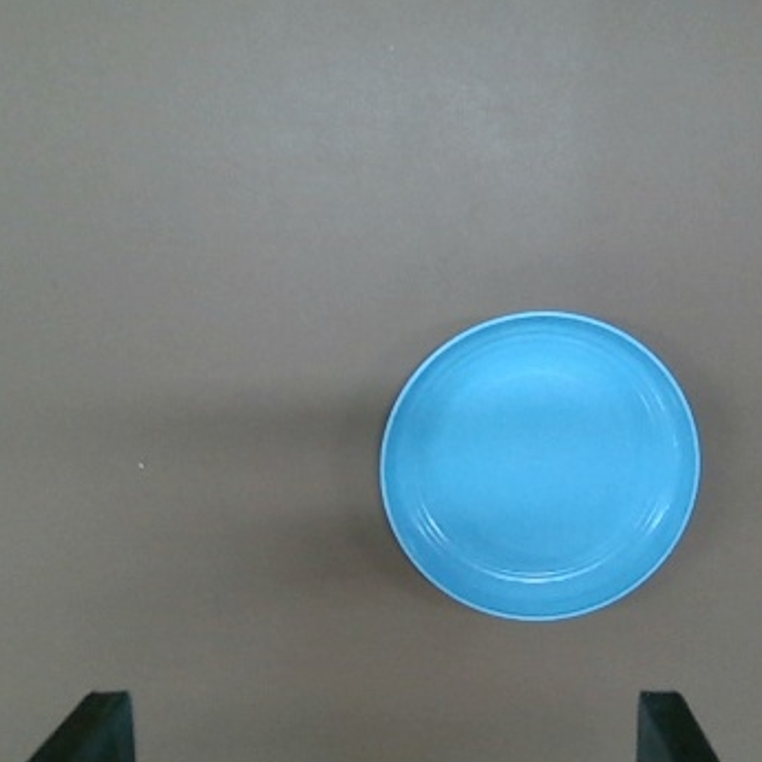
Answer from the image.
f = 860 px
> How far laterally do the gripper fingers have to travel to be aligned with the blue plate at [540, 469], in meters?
0.072m to the right
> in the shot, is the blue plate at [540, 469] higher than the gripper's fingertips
Yes
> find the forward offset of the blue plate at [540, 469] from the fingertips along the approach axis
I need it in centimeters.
Roughly 37.9cm
